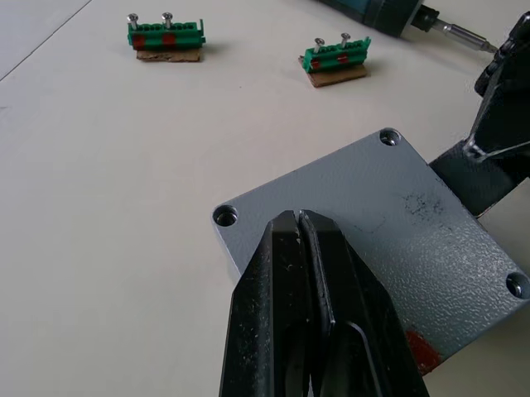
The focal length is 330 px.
- the small green component near column 335, row 57 physical width: 0.014 m.
- length (the small green component near column 335, row 57): 0.044 m.
- the small green component near column 335, row 57 depth from viewpoint: 0.209 m.
